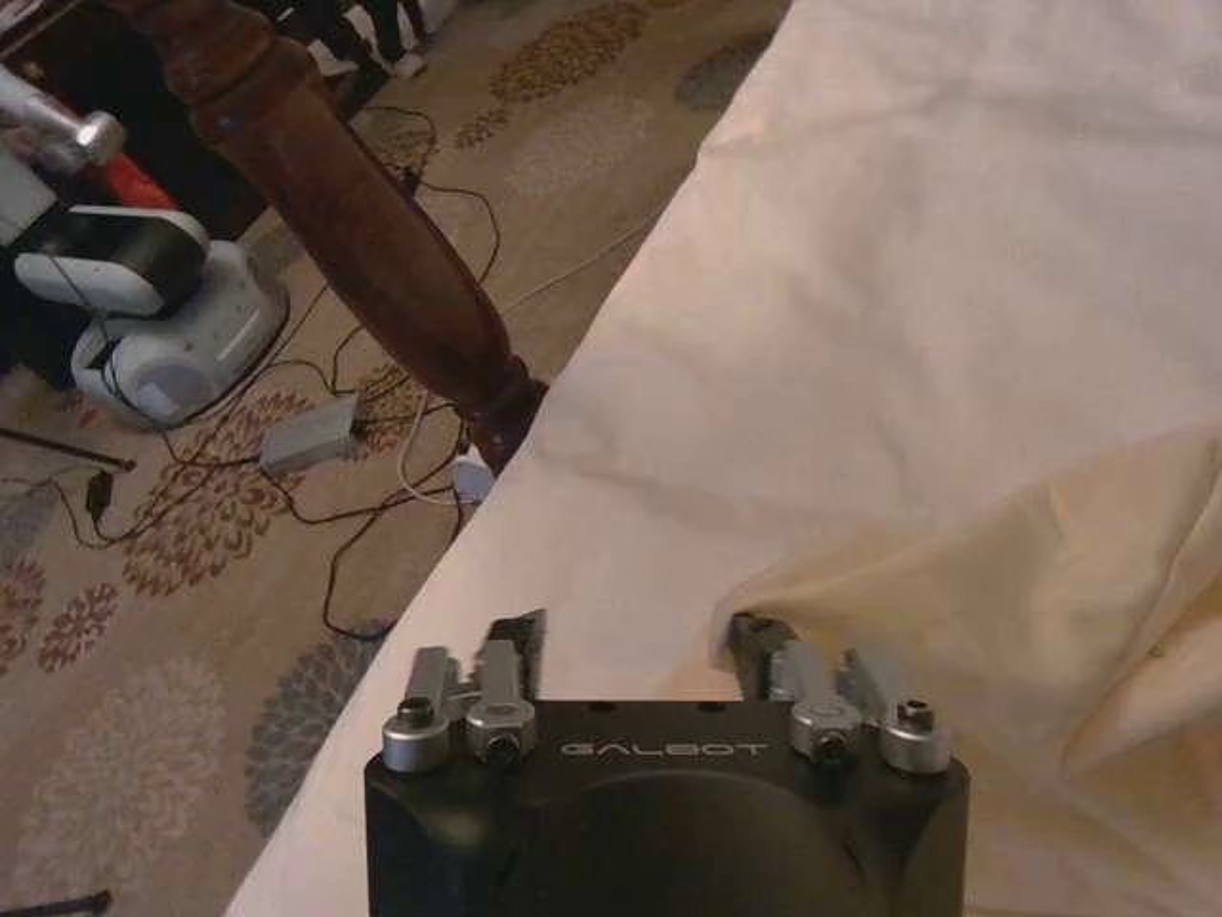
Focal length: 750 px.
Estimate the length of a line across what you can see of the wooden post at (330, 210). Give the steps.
Real size ≈ 7.9 cm
Opposite edges: (299, 238), (381, 167)
Apparent size = √((381 − 299)² + (238 − 167)²) = 108 px
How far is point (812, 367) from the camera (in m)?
0.415
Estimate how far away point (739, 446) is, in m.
0.405
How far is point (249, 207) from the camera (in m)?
2.891
